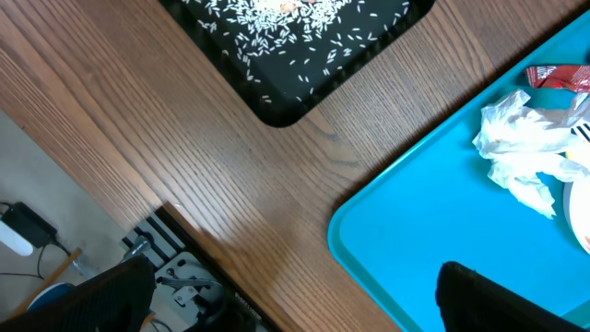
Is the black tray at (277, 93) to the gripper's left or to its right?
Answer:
left
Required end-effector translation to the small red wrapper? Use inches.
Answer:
9.9 inches right / 1.0 inches up / 8.5 inches forward
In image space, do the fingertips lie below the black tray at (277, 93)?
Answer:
yes
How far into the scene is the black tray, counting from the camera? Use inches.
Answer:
11.9 inches
